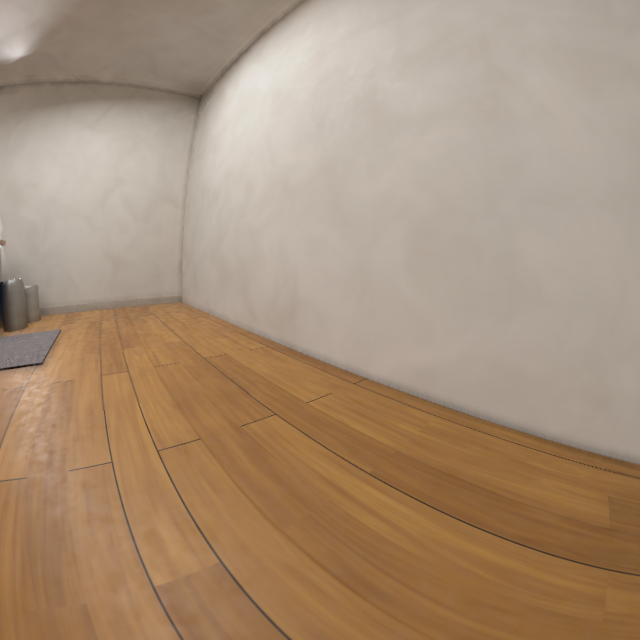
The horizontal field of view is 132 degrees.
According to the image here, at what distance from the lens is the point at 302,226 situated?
1381 mm

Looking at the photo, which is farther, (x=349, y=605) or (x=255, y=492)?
(x=255, y=492)

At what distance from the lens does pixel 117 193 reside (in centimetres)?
224.4

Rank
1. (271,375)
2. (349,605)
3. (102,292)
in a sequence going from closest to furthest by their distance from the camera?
(349,605) → (271,375) → (102,292)

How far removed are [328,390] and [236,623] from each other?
34.01 inches

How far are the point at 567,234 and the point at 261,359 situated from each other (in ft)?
4.453

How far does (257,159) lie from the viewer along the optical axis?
64.80 inches

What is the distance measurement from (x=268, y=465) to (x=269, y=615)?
37.9 cm

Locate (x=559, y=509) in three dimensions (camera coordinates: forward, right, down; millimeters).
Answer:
(357, 548, 434)

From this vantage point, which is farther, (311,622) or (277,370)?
(277,370)

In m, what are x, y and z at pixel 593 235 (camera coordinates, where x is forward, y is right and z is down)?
(0.494, 0.785, -0.243)

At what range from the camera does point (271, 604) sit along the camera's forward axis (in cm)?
25.3

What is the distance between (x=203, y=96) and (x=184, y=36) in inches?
46.40

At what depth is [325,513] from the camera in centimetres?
46.1

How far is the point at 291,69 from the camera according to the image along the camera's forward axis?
1314 millimetres

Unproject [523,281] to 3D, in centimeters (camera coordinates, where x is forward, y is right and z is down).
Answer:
(68.5, 62.1, -11.7)

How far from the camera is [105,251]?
2304mm

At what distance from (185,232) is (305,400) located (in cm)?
274.1

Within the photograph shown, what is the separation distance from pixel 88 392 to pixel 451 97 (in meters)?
1.766

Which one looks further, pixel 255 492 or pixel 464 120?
pixel 464 120

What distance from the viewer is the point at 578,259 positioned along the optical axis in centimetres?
54.3

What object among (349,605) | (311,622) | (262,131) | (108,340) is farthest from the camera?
(262,131)

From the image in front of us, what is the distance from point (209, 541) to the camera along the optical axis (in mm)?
358
